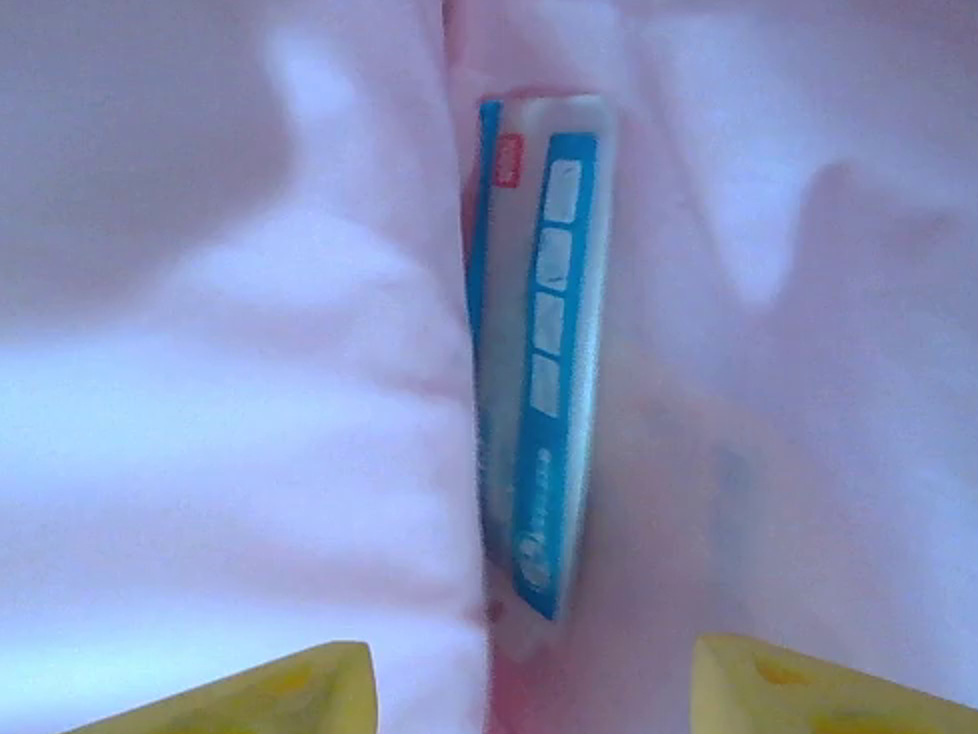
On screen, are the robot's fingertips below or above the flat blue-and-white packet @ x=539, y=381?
Below.
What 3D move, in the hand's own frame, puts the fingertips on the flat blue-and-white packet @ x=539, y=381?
Right by 0.6 cm, then down by 3.9 cm, then forward by 16.0 cm.
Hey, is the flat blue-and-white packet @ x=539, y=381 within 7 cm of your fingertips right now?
No.
